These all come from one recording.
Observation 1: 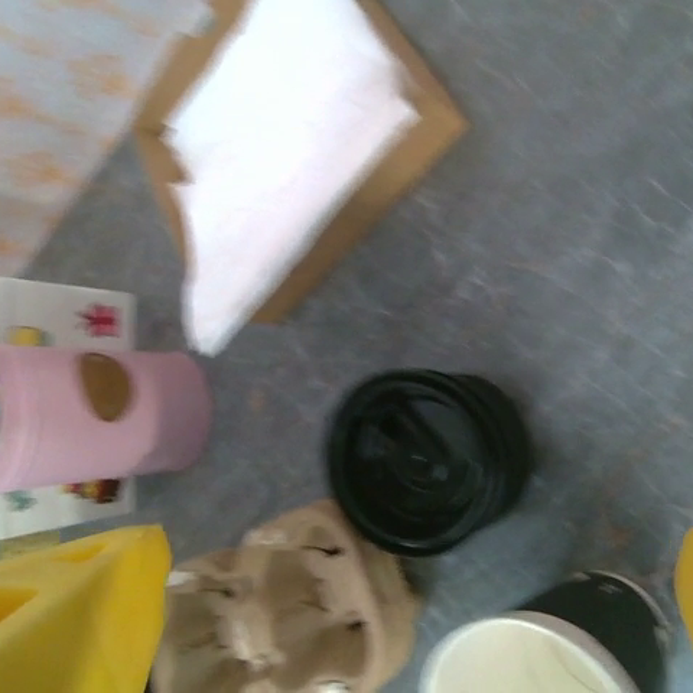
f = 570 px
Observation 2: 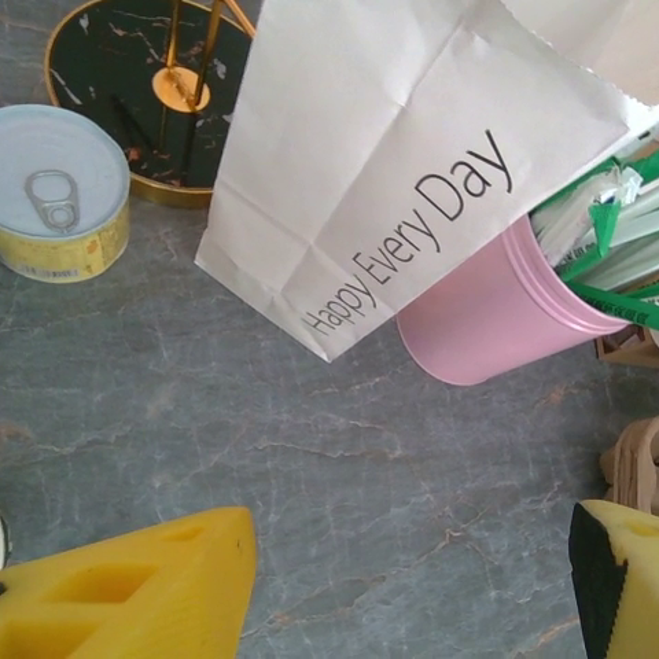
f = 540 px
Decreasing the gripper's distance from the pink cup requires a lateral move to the right.
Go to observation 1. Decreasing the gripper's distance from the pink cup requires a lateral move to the left.
